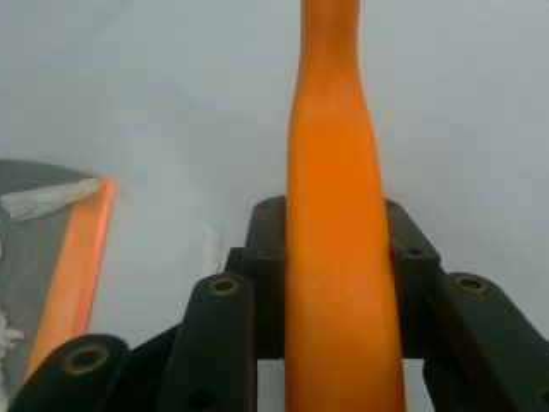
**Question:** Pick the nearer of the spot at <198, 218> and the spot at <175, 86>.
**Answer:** spot at <198, 218>

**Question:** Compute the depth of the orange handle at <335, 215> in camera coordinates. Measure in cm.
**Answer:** 8.5

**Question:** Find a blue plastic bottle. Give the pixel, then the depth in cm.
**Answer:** Blue plastic bottle not visible.

